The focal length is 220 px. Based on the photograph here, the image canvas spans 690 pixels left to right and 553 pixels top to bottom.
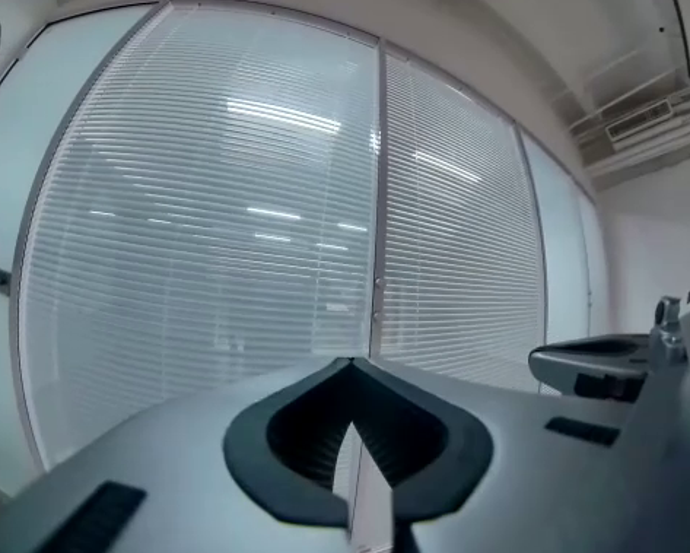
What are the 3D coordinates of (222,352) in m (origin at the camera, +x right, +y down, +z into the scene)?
(-0.287, 0.182, 0.474)

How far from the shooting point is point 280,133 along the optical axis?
55.4 cm

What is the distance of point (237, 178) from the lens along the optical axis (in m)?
0.509

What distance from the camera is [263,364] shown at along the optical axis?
0.504m

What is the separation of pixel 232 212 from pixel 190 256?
14.8cm

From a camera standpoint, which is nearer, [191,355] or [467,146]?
[191,355]

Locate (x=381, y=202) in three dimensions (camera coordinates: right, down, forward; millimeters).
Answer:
(109, -223, 631)

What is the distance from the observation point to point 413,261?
0.662 metres

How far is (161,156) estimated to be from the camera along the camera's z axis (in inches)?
17.03

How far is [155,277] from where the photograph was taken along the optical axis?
0.428 m

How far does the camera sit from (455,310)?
2.320 ft

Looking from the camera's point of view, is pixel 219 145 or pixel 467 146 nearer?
pixel 219 145

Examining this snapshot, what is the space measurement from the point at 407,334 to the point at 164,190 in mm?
772

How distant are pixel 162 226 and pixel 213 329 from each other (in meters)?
0.276

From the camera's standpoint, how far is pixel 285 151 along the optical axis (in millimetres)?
557

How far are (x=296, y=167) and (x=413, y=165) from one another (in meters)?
0.410

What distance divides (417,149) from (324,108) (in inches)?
14.42

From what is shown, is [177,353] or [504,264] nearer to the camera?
[177,353]

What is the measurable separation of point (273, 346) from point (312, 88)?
0.816 metres

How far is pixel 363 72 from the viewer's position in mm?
675

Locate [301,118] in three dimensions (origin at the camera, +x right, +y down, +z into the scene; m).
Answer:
(-0.139, -0.484, 0.577)
